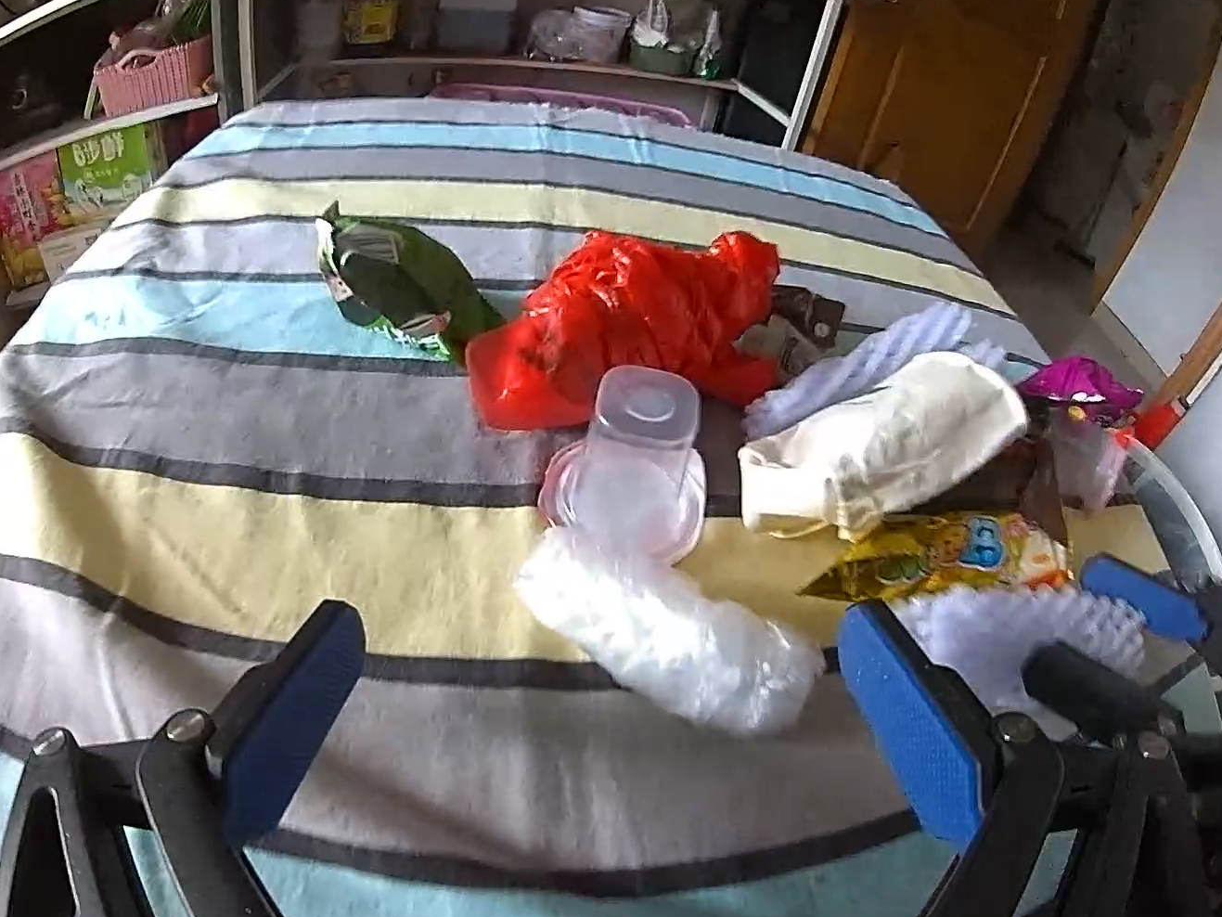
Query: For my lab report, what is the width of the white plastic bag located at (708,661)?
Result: Somewhere near 3 cm.
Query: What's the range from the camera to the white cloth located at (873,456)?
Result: The depth is 13 cm.
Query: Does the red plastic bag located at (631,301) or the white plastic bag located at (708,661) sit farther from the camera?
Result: the red plastic bag
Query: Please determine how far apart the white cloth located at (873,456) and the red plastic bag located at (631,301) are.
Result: Somewhere around 8 cm.
